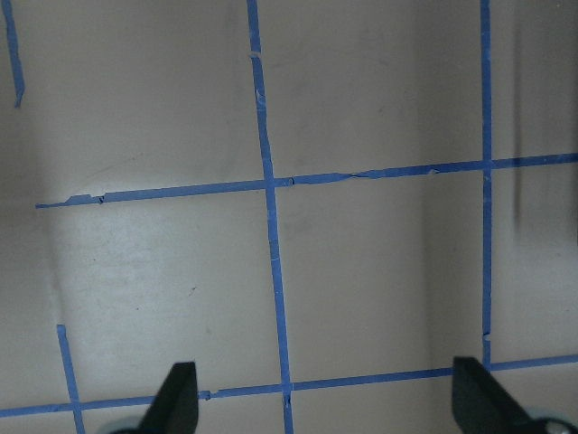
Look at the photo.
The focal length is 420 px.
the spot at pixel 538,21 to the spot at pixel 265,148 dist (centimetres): 31
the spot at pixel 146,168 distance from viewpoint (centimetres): 44
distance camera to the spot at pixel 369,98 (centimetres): 44
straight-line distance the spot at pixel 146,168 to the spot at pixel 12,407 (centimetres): 33
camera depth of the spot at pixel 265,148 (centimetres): 45
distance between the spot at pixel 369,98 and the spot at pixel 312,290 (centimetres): 22
